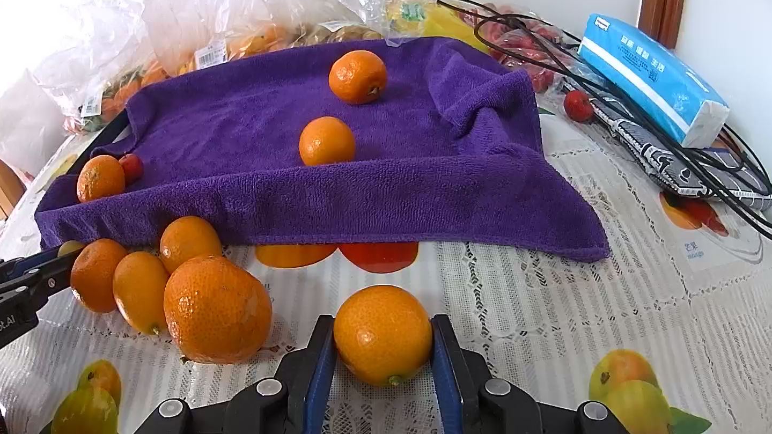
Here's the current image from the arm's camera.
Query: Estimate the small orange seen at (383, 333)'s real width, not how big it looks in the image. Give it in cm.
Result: 3 centimetres
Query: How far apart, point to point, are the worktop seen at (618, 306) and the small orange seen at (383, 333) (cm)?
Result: 11 centimetres
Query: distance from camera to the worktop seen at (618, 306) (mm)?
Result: 123 millimetres
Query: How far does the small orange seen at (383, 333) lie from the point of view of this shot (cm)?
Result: 10 centimetres
